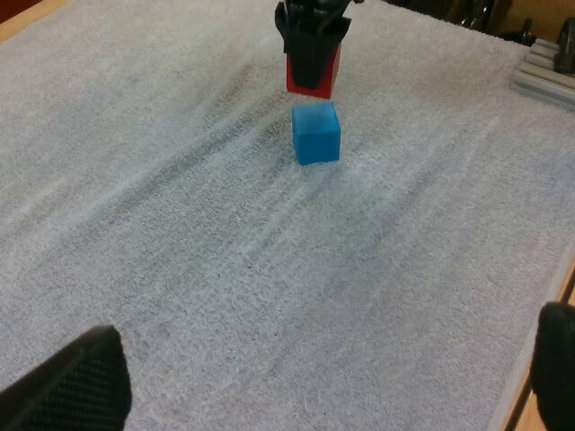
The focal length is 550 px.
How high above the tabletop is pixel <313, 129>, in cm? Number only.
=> 2.8
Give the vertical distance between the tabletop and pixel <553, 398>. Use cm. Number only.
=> 25.2
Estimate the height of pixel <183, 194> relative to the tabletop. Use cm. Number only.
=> 0.0
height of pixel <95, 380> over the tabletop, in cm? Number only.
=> 25.6
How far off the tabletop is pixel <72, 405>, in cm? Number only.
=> 26.0
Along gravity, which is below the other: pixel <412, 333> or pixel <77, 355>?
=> pixel <412, 333>
